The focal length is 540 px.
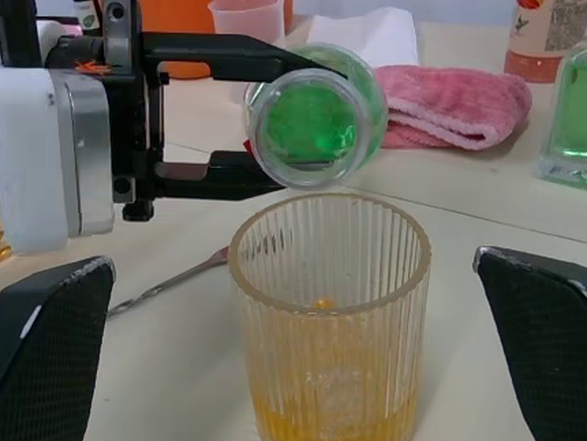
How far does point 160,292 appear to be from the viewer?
30.4 centimetres

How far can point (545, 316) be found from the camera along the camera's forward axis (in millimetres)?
84

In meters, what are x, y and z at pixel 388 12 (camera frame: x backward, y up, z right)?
(-0.692, 0.261, 0.118)

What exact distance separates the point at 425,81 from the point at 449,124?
45 mm

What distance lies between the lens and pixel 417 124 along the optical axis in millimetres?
417

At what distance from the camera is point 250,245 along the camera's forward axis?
0.625 ft

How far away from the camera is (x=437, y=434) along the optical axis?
8.82 inches

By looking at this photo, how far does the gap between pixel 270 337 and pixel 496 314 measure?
86mm

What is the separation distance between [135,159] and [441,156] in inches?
10.69

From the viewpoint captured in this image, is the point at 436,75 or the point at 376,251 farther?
the point at 436,75

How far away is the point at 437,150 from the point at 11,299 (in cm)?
38.7

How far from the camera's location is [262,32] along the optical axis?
506 millimetres

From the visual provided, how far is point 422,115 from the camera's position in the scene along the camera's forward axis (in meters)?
0.417

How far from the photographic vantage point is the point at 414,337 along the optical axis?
17.9cm

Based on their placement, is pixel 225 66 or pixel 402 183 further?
pixel 402 183

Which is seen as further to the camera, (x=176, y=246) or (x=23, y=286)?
(x=176, y=246)

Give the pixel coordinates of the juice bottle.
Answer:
[316,115]

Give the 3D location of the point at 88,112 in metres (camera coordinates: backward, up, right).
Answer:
(-0.155, 0.032, -0.061)

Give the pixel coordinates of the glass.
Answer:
[329, 339]
